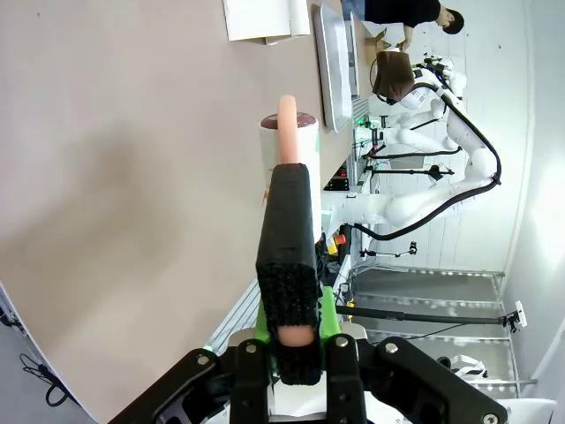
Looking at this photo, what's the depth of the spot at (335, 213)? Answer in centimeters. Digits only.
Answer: 115.1
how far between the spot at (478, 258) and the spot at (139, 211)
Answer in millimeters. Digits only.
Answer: 4800
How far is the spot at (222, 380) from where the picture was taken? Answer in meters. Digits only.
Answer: 0.098
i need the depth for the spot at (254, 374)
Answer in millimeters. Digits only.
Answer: 94
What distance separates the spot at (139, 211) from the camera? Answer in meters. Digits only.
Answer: 0.269
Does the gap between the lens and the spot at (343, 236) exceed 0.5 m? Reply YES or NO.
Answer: YES.
